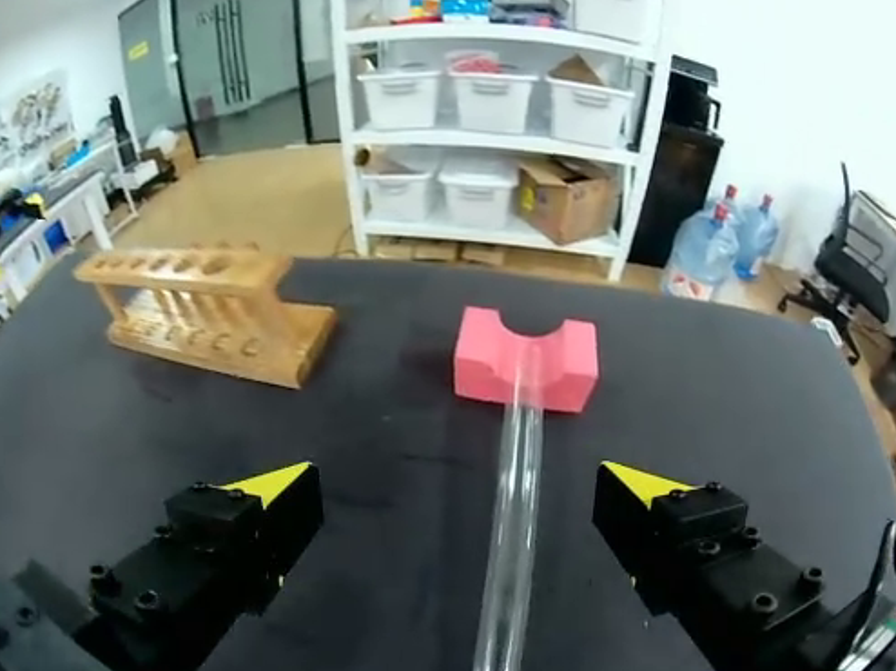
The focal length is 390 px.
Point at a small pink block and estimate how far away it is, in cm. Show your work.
Location: (488, 350)
Edge pixels: (455, 351), (597, 370)
Span in pixels = √((597 - 455)² + (370 - 351)²) = 143 px
Real span ≈ 8.1 cm
Depth = focal length × real span / span in pixels = 390 × 8.1 / 143 = 22.1 cm
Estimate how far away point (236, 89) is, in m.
2.666
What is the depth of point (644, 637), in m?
0.130
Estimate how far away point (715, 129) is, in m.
1.295
